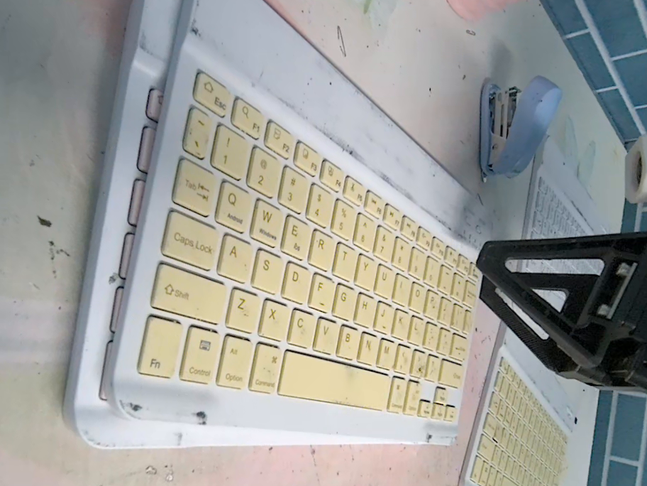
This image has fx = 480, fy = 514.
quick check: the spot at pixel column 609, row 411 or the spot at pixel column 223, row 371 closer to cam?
spot at pixel column 223, row 371

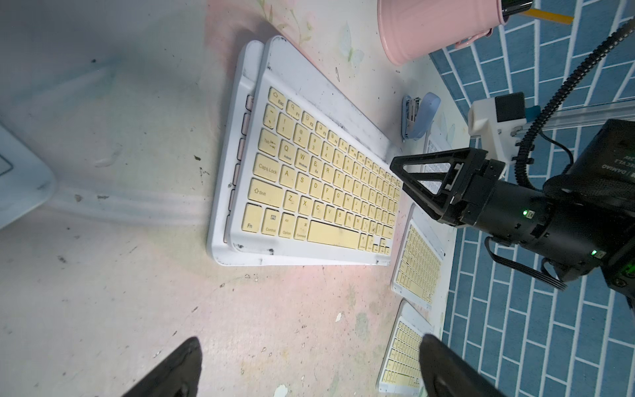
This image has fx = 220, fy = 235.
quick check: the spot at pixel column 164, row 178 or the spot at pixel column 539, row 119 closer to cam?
spot at pixel column 164, row 178

